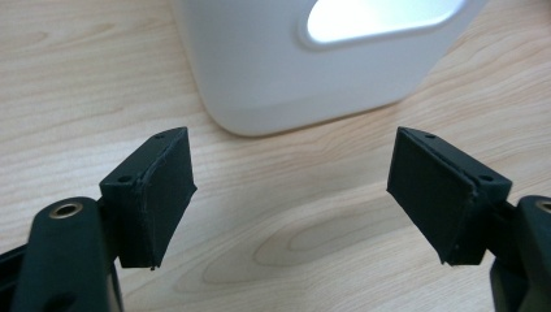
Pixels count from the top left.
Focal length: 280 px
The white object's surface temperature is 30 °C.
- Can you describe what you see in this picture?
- Your two dark gripper fingers are open above a light wood-grain surface, with part of a smooth white object with rounded corners ahead of them.
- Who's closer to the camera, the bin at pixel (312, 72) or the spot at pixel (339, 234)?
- Between the bin at pixel (312, 72) and the spot at pixel (339, 234), the one that comes first in depth is the bin at pixel (312, 72).
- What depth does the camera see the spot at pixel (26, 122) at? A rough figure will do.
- In camera coordinates, the spot at pixel (26, 122) has a depth of 7 in.
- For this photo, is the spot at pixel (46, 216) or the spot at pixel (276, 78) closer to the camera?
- Depth-wise, of the spot at pixel (46, 216) and the spot at pixel (276, 78), the nearer is the spot at pixel (46, 216).
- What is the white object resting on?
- It is resting on the wood-grain surface.
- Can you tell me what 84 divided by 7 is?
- 84 divided by 7 is 12.
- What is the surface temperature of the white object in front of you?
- Its surface temperature is 30 °C.
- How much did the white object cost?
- I can't tell from the photo.
